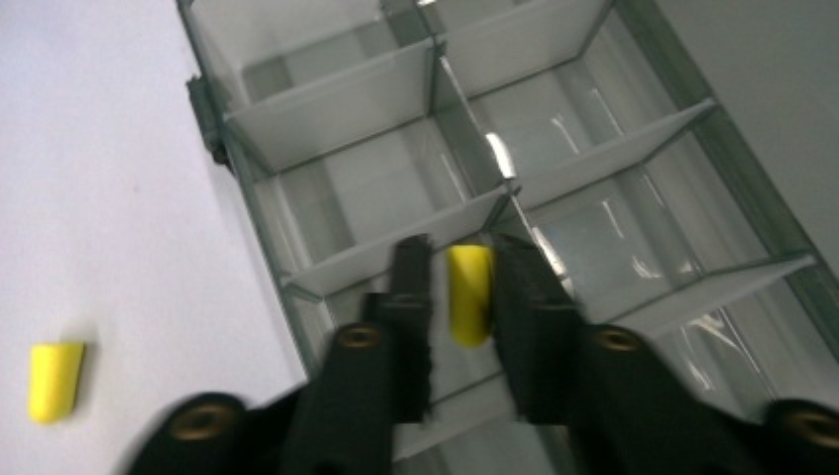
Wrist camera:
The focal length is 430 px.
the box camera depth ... 15.5cm.
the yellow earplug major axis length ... 2.2cm.
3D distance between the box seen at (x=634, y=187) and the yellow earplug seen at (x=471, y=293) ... 9.8cm.
